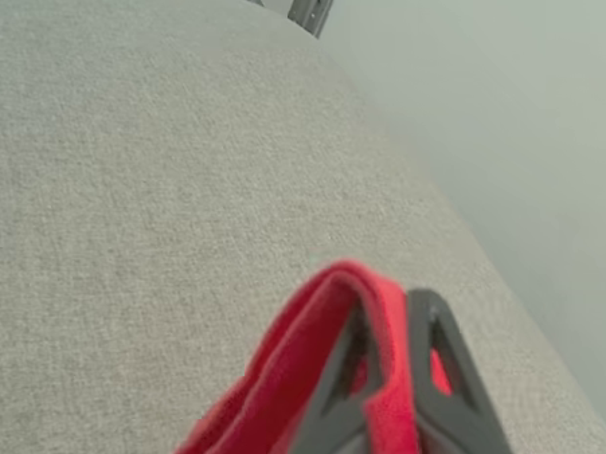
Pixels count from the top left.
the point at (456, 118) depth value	32.2 in
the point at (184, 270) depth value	11.4 in
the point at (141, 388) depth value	9.4 in
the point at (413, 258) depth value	14.4 in
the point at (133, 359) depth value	9.7 in
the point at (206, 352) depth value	10.3 in
